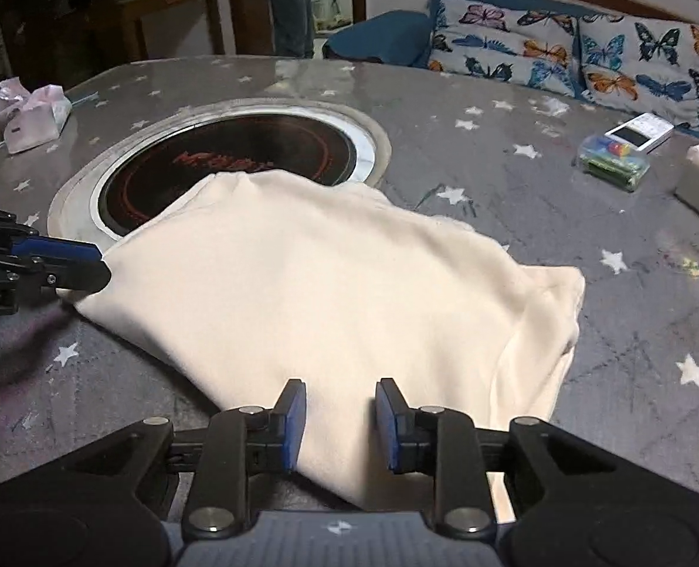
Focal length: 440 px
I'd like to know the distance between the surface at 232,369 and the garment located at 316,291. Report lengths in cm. 5.7 centimetres
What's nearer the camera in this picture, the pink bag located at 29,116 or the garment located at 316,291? the garment
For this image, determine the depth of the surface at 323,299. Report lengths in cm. 20.6 centimetres
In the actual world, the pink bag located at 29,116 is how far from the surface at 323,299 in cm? 54.0 centimetres
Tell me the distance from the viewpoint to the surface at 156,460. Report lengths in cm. 7.2 centimetres
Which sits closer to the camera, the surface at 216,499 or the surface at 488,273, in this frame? the surface at 216,499
